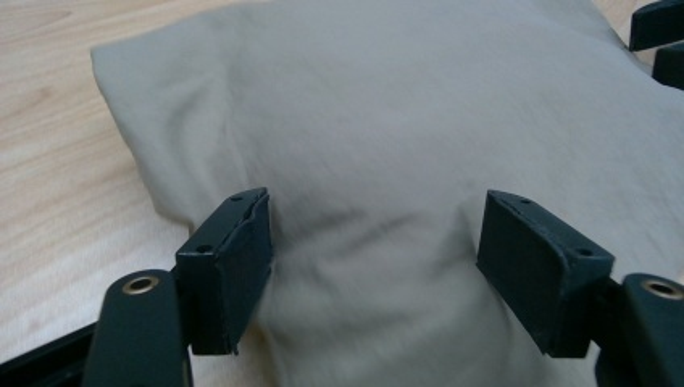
Question: How far off is the fabric at (387,121) from the cloth at (599,95)?
Answer: 11.2 cm.

Question: What is the true 3D distance from the point at (131,55) to the point at (165,97)?
Answer: 3.4 cm.

Question: Is the point at (423,221) or the cloth at (599,95) the nearer one?
Answer: The point at (423,221).

Question: Please estimate how far the point at (221,121) lies from the point at (187,99).
Answer: 2.2 cm.

